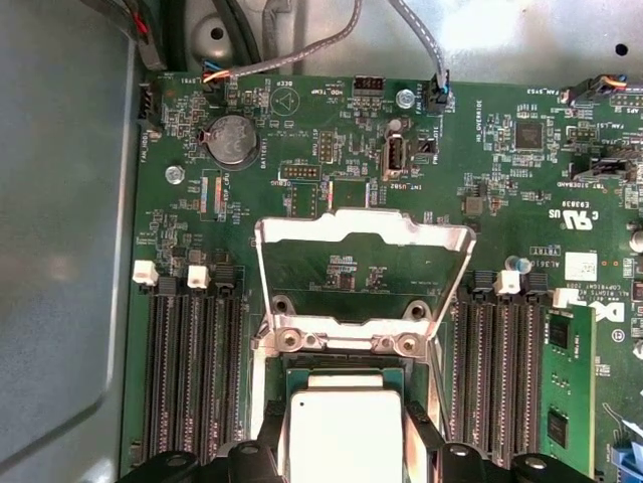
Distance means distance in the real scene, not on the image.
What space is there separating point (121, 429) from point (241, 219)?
0.099 meters

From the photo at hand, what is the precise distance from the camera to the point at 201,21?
7.23 inches

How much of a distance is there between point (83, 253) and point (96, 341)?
0.113 ft

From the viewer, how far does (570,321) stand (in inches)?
5.47

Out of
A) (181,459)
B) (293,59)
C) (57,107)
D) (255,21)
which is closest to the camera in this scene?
(181,459)

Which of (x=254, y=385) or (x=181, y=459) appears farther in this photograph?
(x=254, y=385)

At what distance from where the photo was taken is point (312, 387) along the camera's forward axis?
145 mm

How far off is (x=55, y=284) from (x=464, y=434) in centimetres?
15.7

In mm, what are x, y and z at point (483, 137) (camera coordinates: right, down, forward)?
(67, -45, 164)

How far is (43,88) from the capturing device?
11.4 cm

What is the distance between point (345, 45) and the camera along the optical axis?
7.14 inches

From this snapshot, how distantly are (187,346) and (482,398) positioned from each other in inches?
4.72

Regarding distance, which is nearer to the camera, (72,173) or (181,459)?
(181,459)

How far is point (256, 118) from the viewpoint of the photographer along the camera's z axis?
0.166 metres

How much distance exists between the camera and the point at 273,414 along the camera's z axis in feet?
0.450

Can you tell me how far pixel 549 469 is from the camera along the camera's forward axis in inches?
3.70

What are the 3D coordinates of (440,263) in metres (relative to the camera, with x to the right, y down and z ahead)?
(0.049, 0.007, 0.162)

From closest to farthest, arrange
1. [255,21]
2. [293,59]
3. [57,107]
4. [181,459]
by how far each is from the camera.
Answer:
[181,459], [57,107], [293,59], [255,21]

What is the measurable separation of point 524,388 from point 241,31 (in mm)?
194

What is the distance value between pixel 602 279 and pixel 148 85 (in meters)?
0.200

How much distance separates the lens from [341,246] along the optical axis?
6.42 inches

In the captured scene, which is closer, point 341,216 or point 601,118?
point 341,216

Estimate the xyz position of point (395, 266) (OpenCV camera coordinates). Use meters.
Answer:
(0.030, 0.008, 0.163)
